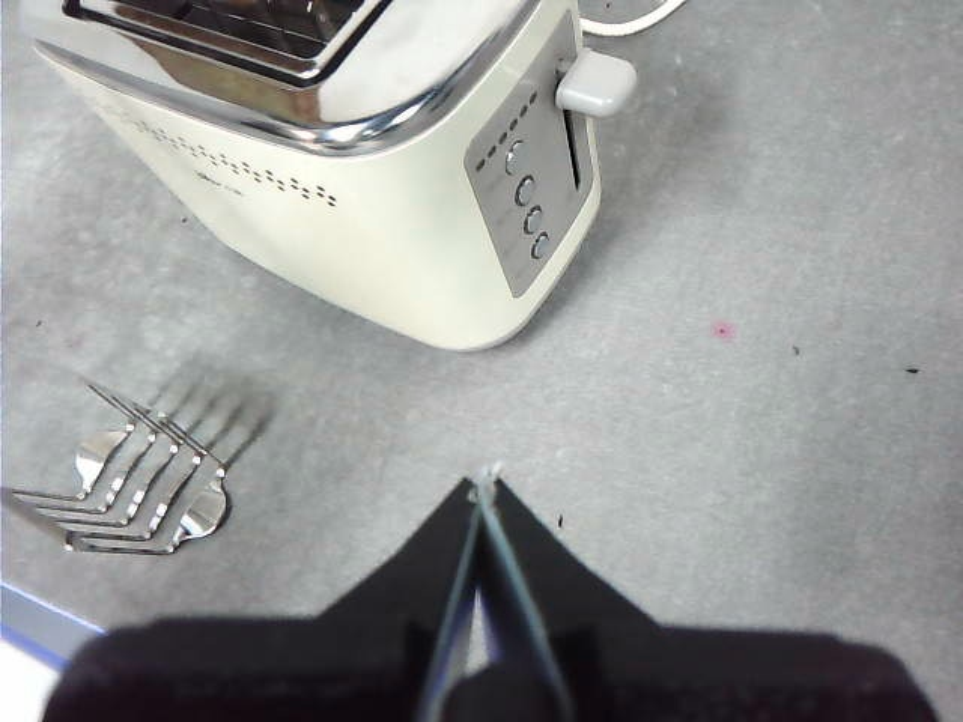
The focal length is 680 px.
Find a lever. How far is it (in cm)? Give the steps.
Location: (596, 86)
Endpoints: (564, 76), (631, 93)
Size in the image = sqrt((631 - 564)**2 + (93 - 76)**2) = 69 px
Actual size ~ 2.9 cm
Distance = focal length * actual size / size in the image = 680 * 2.9 / 69 = 28.6 cm
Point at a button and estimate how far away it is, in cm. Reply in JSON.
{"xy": [527, 188], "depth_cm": 29.7}
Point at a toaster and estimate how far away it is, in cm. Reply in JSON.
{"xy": [388, 151], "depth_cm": 23.3}
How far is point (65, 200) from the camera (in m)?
0.519
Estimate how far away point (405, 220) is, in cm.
26.3
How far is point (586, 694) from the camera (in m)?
0.061
